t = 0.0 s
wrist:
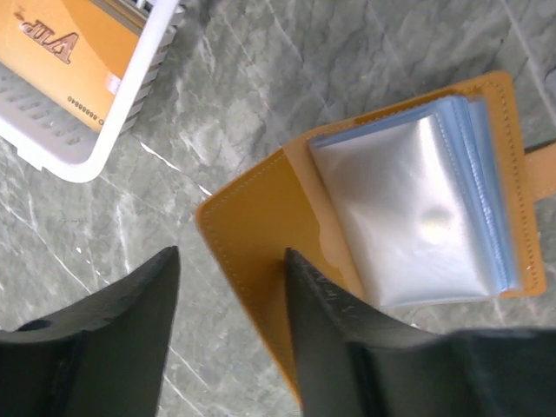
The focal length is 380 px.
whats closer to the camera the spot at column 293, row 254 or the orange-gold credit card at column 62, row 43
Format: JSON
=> {"answer": "spot at column 293, row 254"}
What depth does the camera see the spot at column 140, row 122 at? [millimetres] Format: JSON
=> {"answer_mm": 197}
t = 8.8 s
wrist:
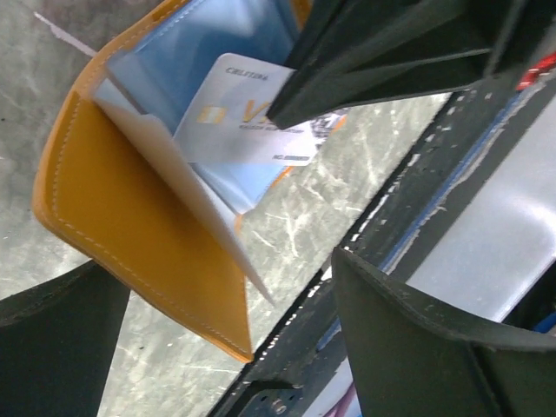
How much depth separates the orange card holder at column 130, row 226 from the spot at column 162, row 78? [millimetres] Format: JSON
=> {"answer_mm": 28}
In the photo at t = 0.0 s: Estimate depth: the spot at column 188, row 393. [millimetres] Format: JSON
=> {"answer_mm": 292}
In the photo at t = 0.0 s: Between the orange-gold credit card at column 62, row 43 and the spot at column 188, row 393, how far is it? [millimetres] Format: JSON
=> {"answer_mm": 259}
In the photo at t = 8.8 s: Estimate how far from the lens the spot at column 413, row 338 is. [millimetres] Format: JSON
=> {"answer_mm": 80}
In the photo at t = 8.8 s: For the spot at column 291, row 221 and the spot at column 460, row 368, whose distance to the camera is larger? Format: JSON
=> {"answer": "spot at column 291, row 221"}
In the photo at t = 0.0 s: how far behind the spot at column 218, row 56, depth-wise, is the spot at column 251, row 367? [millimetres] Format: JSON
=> {"answer_mm": 88}
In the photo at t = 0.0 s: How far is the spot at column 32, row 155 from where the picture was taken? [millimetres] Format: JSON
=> {"answer_mm": 170}
